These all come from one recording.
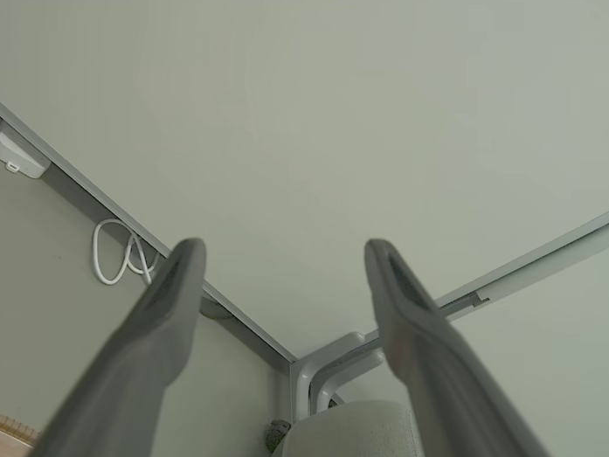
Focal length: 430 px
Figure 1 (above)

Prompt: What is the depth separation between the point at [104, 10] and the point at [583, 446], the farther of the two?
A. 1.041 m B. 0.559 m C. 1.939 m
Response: B. 0.559 m

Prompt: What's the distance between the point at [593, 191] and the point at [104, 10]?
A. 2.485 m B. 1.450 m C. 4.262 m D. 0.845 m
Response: D. 0.845 m

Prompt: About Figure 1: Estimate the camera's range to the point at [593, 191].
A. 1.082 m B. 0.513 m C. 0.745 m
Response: C. 0.745 m

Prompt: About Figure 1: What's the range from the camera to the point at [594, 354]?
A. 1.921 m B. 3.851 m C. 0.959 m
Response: C. 0.959 m

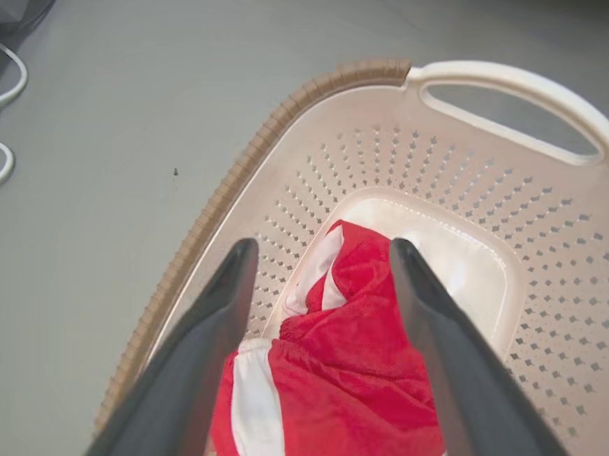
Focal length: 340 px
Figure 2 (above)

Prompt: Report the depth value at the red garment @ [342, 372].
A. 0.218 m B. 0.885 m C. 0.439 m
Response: A. 0.218 m

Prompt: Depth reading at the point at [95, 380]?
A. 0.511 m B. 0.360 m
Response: B. 0.360 m

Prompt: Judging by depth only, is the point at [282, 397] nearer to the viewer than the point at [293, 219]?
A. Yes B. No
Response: A. Yes

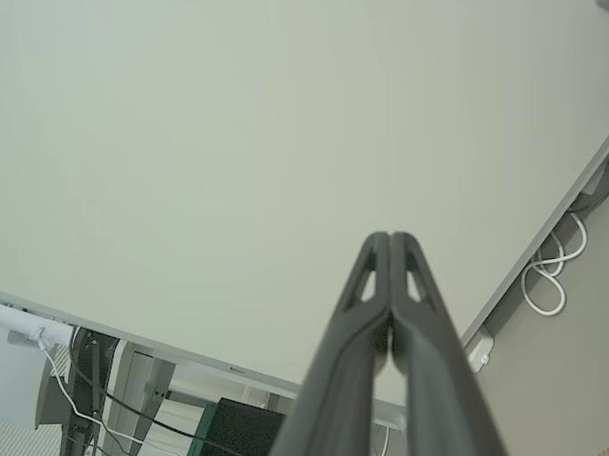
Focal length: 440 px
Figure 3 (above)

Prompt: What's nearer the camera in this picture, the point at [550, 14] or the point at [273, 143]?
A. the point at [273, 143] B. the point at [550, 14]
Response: B. the point at [550, 14]

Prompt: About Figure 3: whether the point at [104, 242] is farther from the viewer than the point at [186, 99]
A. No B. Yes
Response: B. Yes

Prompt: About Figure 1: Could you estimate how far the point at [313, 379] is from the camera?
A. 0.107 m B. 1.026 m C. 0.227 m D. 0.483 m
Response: B. 1.026 m

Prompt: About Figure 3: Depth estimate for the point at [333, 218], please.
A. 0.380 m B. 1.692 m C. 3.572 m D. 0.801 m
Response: D. 0.801 m

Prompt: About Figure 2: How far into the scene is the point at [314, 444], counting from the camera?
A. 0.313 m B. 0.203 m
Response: B. 0.203 m

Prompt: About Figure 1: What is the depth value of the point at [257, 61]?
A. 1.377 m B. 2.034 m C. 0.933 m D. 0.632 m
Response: D. 0.632 m

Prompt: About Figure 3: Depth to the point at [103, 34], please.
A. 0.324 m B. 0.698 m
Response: B. 0.698 m

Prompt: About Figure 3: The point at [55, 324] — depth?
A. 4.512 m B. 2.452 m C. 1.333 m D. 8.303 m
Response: C. 1.333 m

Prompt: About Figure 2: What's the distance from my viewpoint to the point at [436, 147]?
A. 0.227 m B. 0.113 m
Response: A. 0.227 m

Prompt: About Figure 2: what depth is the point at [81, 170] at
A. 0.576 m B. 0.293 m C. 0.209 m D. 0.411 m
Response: D. 0.411 m

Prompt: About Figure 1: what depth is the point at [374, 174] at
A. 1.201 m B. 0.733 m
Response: B. 0.733 m

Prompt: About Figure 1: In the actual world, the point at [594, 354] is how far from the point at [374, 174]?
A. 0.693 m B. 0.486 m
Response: A. 0.693 m

